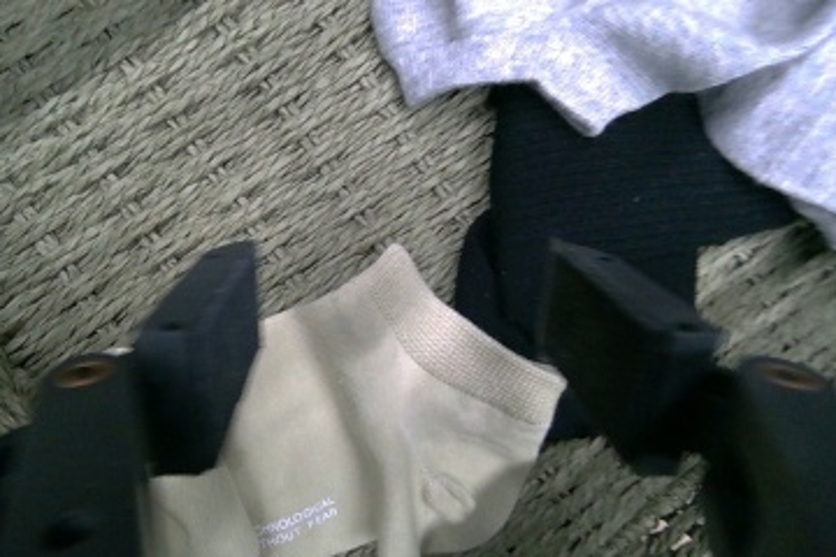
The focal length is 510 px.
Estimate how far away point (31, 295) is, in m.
0.147
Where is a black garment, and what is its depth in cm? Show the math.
Location: (635, 191)
Opposite edges: (479, 218), (748, 234)
Size in the image = sqrt((748 - 479)**2 + (234 - 218)**2) = 269 px
Real size ~ 8.5 cm
Depth = focal length * real size / size in the image = 510 * 8.5 / 269 = 16.1 cm
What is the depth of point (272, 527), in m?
0.149
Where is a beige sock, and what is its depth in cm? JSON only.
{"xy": [395, 411], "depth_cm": 14.6}
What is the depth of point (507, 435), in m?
0.152
